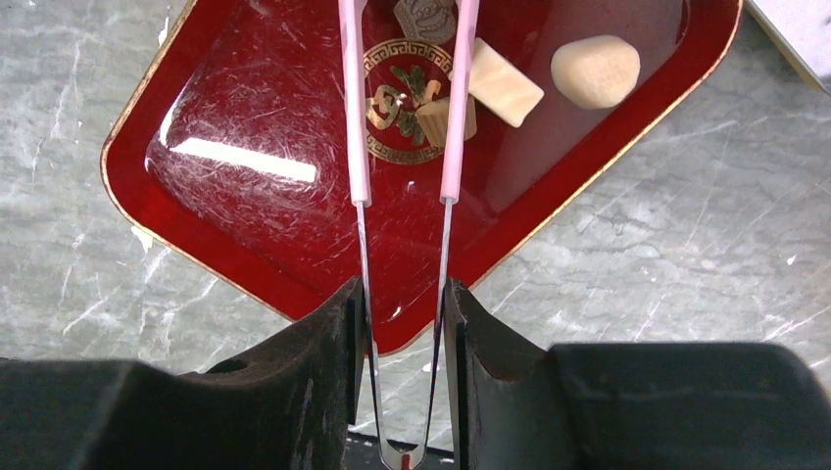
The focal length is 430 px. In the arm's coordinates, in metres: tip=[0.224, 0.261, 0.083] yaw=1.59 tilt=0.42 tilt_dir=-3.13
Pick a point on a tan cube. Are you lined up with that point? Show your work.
Tan cube: pixel (505, 82)
Going straight down, the gripper lands at: (411, 207)
Error right in the image ≈ 0.039 m
Error up in the image ≈ 0.061 m
Image right, in the arm's axes = (cos(yaw), sin(yaw)) = (cos(1.59), sin(1.59)) = (-0.019, 1.000)
Image up, in the arm's axes = (-sin(yaw), cos(yaw)) = (-1.000, -0.019)
Move = error right * image right + error up * image up = 0.039 * (-0.019, 1.000) + 0.061 * (-1.000, -0.019) = (-0.062, 0.038) m
Goal = tip + move = (0.224, 0.261) + (-0.062, 0.038) = (0.162, 0.299) m
Distance to move = sqrt((-0.062)^2 + 0.038^2) = 0.073 m
Lined up (within 0.02 m)? 0.073 >= 0.02, so no
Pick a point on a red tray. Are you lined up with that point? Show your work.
Red tray: pixel (245, 206)
Going straight down, the gripper lands at: (411, 207)
Error right in the image ≈ -0.082 m
Error up in the image ≈ 0.003 m
Image right, in the arm's axes = (cos(yaw), sin(yaw)) = (cos(1.59), sin(1.59)) = (-0.019, 1.000)
Image up, in the arm's axes = (-sin(yaw), cos(yaw)) = (-1.000, -0.019)
Move = error right * image right + error up * image up = -0.082 * (-0.019, 1.000) + 0.003 * (-1.000, -0.019) = (-0.001, -0.082) m
Goal = tip + move = (0.224, 0.261) + (-0.001, -0.082) = (0.223, 0.179) m
Distance to move = sqrt((-0.001)^2 + (-0.082)^2) = 0.082 m
Lined up (within 0.02 m)? 0.082 >= 0.02, so no
